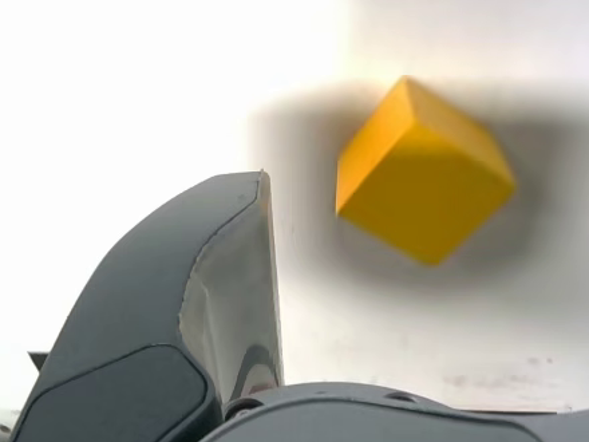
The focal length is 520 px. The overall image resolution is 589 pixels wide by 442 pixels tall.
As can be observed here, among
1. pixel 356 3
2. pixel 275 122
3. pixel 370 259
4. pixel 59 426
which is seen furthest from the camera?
pixel 370 259

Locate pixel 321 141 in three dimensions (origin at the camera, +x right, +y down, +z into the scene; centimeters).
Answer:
(1.0, -3.0, 20.1)

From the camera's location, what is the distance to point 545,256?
0.222 metres

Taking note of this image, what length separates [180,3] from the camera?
0.579 ft

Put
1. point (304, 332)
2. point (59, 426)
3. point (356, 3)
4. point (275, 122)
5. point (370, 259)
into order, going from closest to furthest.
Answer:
point (59, 426), point (356, 3), point (275, 122), point (370, 259), point (304, 332)

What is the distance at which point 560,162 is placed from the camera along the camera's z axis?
0.650 ft

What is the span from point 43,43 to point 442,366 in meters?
0.230

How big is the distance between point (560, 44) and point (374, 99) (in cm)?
6.2

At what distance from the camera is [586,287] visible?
229mm

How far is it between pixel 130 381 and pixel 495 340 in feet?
0.722

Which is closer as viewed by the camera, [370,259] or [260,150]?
[260,150]

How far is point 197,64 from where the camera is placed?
18.8cm

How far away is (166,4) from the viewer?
0.581 feet

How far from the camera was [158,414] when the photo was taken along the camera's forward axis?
0.065 metres

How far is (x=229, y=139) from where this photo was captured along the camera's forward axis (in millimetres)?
204

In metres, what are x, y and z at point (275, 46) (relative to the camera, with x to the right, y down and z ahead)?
(-0.007, -0.061, 0.182)

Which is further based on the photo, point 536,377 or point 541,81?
point 536,377

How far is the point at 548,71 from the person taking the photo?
180mm

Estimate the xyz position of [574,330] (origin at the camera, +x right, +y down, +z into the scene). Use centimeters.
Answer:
(12.7, 5.0, 24.4)

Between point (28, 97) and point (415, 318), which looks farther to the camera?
point (415, 318)

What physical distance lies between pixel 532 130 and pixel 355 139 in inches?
2.47

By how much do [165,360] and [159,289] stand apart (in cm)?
1.5

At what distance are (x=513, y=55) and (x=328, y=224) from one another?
9.3cm
